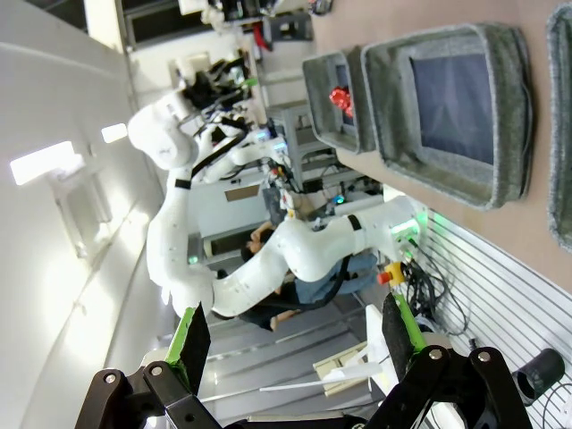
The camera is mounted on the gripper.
[INFO] the point at column 491, row 27 depth: 26.2 cm.
[INFO] range to the point at column 534, row 183: 32.2 cm.
[INFO] the point at column 99, row 206 compared to the point at column 372, row 70, nearer: The point at column 372, row 70.
[INFO] the point at column 298, row 208–the point at column 534, row 183 distance: 217.8 cm.
[INFO] depth reading for the point at column 527, row 368: 44.8 cm.
[INFO] distance from camera to the point at column 223, row 229: 613.1 cm.
[INFO] sensor-to-point at column 298, row 208 distance: 248.9 cm.
